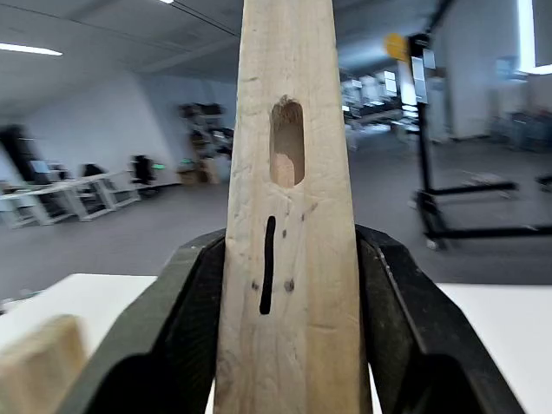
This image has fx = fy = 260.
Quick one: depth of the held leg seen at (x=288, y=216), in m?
I'd estimate 0.080 m.
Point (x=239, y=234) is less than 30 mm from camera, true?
no
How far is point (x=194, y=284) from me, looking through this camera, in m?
I'd say 0.063 m.
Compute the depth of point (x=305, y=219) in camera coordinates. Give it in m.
Depth: 0.079 m.
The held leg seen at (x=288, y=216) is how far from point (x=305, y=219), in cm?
roughly 0.5 cm
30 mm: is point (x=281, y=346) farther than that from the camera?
yes
